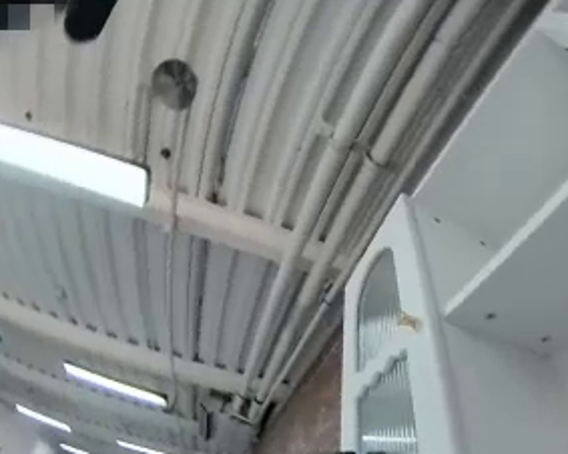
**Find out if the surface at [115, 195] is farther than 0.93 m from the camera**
Yes

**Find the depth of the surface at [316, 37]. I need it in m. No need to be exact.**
1.36 m.

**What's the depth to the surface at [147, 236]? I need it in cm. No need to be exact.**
Its depth is about 219 cm.

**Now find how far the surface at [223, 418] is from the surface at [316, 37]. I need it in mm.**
Estimated: 3718 mm.

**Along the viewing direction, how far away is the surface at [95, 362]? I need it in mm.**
I'd say 3291 mm.

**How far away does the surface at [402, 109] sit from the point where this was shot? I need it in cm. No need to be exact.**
Depth: 106 cm.

